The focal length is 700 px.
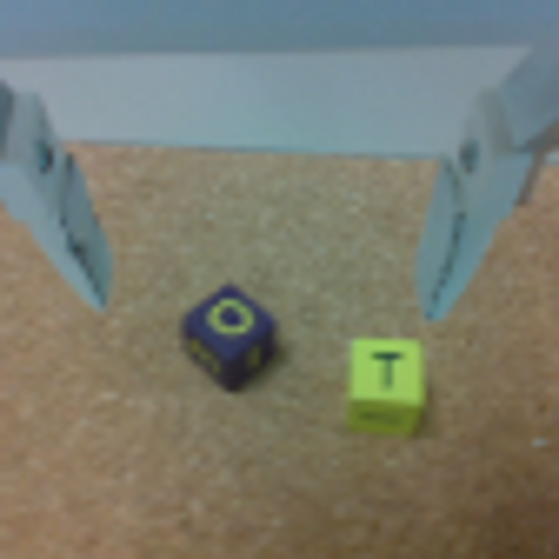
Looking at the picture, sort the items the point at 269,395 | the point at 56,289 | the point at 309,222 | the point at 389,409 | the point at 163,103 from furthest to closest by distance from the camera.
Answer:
the point at 163,103
the point at 309,222
the point at 56,289
the point at 269,395
the point at 389,409

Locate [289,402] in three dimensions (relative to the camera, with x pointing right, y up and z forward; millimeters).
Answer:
(2, -63, 360)

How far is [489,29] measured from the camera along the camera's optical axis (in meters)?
0.548

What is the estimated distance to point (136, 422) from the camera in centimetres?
35.1

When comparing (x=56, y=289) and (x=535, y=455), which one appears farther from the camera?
(x=56, y=289)

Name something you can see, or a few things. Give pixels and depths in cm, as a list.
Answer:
- yellow block (389, 382): 33.2 cm

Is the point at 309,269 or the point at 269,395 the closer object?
the point at 269,395

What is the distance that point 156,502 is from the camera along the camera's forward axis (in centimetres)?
32.7

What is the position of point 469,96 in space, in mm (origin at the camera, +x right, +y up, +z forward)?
(138, 139, 532)

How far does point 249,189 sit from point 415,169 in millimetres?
113

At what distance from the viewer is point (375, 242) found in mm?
428

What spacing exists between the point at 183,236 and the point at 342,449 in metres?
0.163

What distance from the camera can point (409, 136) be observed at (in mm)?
493

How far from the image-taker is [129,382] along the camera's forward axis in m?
0.364

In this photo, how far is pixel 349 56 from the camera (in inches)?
21.87

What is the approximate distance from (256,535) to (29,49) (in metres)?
0.395

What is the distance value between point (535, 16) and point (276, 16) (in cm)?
19.7

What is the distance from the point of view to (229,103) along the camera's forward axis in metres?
0.519
